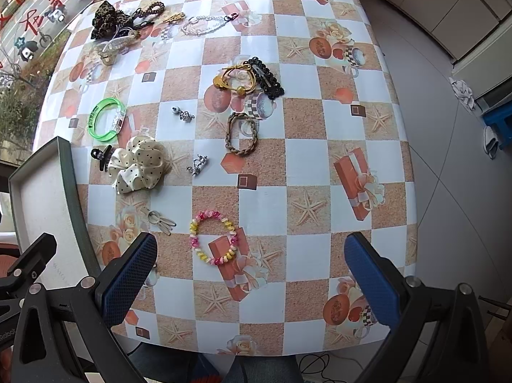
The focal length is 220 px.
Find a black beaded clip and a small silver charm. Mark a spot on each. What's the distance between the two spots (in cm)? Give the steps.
Black beaded clip: pixel (266, 79), depth: about 31.8 cm
Small silver charm: pixel (200, 162), depth: about 30.1 cm
Difference across the image: about 15.9 cm
Depth difference = 31.8 - 30.1 = 1.7 cm
Distance = sqrt(difference across the image^2 + depth difference^2) = sqrt(15.9^2 + 1.7^2) = 16.0 cm
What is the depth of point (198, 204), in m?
0.294
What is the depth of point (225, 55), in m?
0.334
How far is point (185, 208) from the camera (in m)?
0.293
